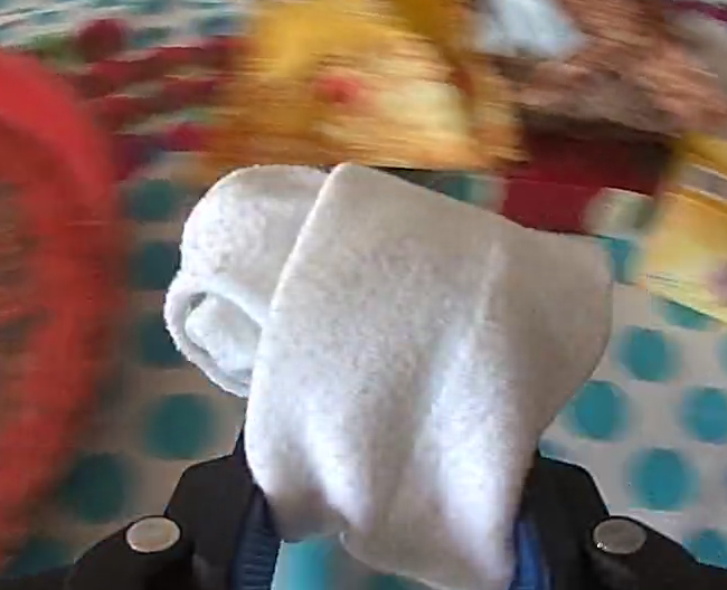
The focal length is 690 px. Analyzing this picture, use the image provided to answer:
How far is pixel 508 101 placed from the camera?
24.4 centimetres

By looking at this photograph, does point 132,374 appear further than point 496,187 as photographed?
No

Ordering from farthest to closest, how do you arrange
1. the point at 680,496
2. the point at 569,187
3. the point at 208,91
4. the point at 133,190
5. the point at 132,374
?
the point at 208,91 > the point at 133,190 > the point at 569,187 > the point at 132,374 > the point at 680,496

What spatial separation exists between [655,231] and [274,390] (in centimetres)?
18.3

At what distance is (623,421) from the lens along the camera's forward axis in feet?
0.73

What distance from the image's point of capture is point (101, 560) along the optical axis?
0.07 m

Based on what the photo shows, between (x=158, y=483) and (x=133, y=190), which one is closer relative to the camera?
(x=158, y=483)

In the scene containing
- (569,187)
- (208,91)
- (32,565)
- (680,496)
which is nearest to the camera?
(32,565)

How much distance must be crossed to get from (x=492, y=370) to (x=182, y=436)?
148 millimetres

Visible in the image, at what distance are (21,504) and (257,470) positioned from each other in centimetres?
10.4

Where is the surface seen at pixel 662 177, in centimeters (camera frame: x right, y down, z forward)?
(12.2, -4.6, 25.8)

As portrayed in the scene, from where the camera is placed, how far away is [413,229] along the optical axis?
10.1 cm

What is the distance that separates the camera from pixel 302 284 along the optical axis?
0.311ft

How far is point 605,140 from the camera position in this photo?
0.843 feet

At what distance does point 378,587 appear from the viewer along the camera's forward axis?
18.7cm

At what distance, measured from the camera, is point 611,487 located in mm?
207

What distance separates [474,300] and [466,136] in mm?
167

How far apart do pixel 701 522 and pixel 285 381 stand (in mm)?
173

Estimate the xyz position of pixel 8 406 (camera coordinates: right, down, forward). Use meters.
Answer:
(-0.121, 0.041, 0.212)

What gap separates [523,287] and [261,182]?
43 millimetres

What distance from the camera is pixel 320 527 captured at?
0.301 ft

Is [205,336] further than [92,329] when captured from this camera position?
No

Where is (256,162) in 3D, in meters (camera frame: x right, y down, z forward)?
(-0.044, -0.054, 0.277)
